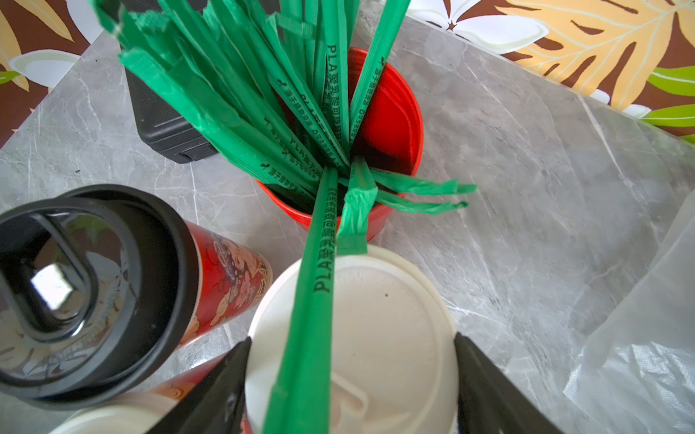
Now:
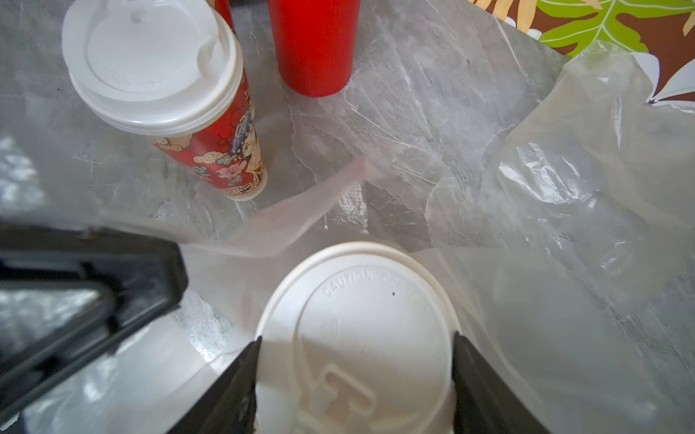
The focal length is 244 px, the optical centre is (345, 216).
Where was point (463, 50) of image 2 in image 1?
[536, 157]
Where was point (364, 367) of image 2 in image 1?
moved
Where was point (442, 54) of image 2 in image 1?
[508, 166]
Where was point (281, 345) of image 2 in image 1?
moved
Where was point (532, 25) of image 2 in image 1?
[637, 100]
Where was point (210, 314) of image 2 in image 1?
out of view
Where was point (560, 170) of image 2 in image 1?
out of view
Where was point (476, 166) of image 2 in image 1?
[561, 338]
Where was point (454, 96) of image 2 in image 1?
[525, 229]
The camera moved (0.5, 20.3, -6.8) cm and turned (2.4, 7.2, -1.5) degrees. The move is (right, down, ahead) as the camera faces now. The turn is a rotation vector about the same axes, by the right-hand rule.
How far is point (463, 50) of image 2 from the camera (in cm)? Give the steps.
Same point in image 1: (536, 157)
Lens distortion: small, but non-square pixels can throw off triangulation
Depth by eye ≈ 39.6 cm
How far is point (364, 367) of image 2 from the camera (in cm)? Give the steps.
Same point in image 1: it moved, so can't triangulate
Depth by eye ≈ 9.2 cm
